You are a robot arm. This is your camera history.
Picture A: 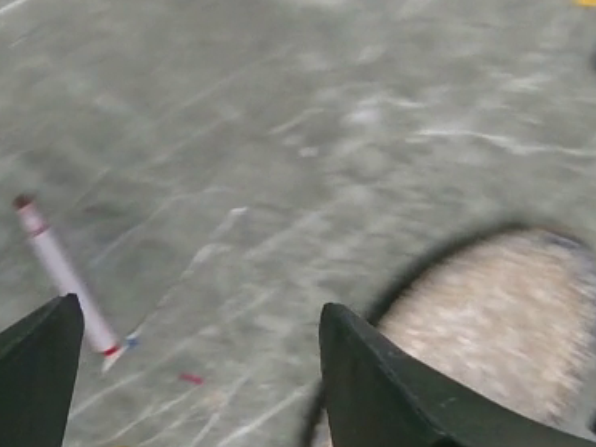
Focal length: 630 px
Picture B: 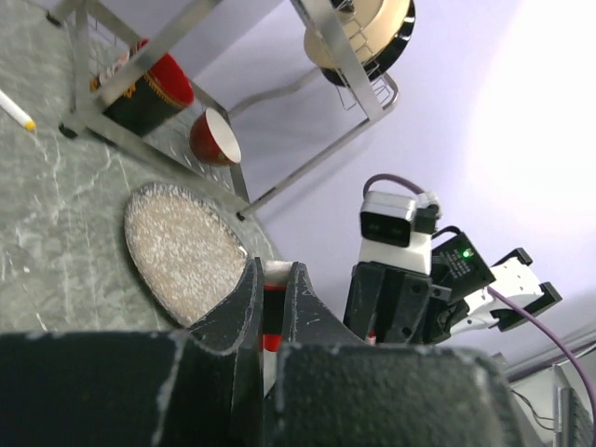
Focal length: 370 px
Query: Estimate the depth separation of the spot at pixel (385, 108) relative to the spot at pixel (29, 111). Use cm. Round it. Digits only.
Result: 26
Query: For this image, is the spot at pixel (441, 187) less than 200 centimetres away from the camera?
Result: Yes.
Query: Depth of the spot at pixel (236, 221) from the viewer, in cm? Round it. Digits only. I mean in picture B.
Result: 77
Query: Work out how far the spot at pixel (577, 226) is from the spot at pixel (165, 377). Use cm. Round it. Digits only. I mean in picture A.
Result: 32
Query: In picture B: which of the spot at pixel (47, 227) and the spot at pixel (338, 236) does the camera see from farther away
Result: spot at pixel (338, 236)
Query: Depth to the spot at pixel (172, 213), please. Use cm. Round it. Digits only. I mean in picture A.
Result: 28
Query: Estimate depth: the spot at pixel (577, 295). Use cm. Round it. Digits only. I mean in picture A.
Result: 48
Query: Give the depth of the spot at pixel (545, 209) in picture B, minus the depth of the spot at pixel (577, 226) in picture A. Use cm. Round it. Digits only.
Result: 31
